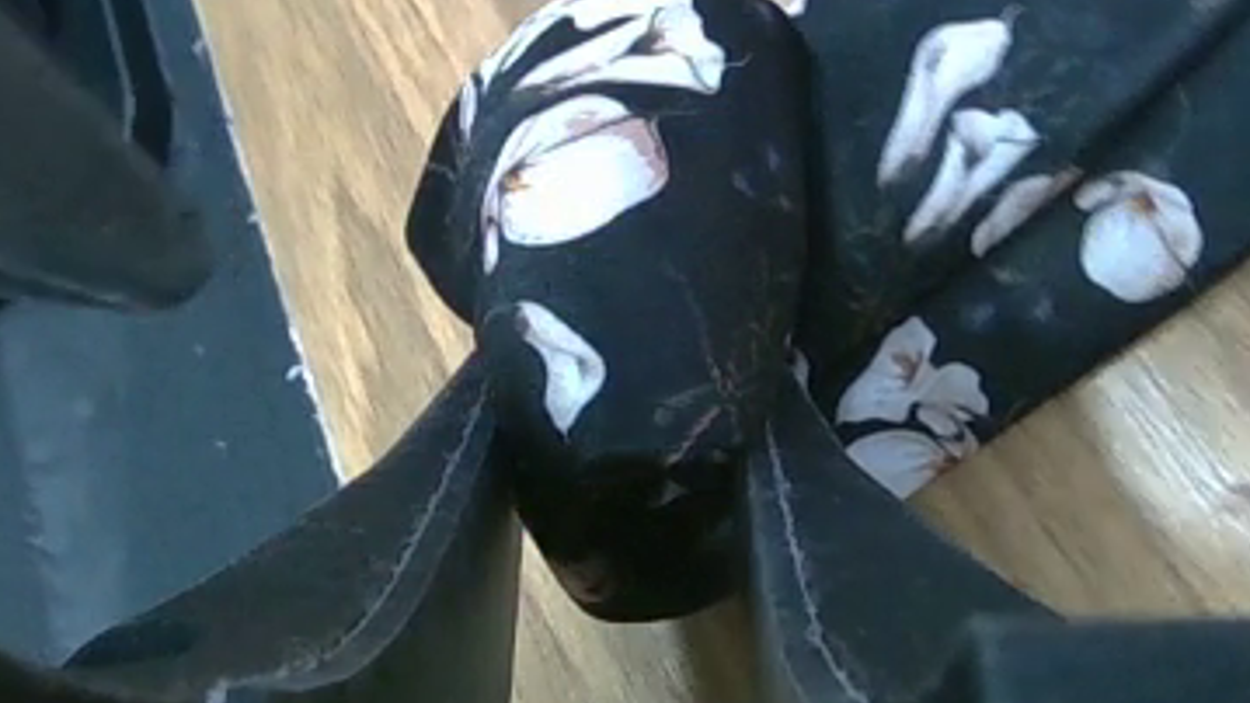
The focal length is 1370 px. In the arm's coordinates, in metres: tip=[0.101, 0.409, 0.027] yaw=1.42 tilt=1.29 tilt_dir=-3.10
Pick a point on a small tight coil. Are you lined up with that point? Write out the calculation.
Small tight coil: pixel (611, 217)
Spot straight below the gripper: (632, 386)
Offset right in the image ≈ 0.024 m
Offset up in the image ≈ 0.005 m
Image right, in the arm's axes = (cos(yaw), sin(yaw)) = (cos(1.42), sin(1.42)) = (0.150, 0.989)
Image up, in the arm's axes = (-sin(yaw), cos(yaw)) = (-0.989, 0.150)
Move = offset right * image right + offset up * image up = 0.024 * (0.150, 0.989) + 0.005 * (-0.989, 0.150) = (-0.001, 0.024) m
Target = tip + move = (0.101, 0.409) + (-0.001, 0.024) = (0.100, 0.433) m
Distance to move = sqrt((-0.001)^2 + 0.024^2) = 0.024 m
Lined up (within 0.02 m)? 0.024 >= 0.02, so no
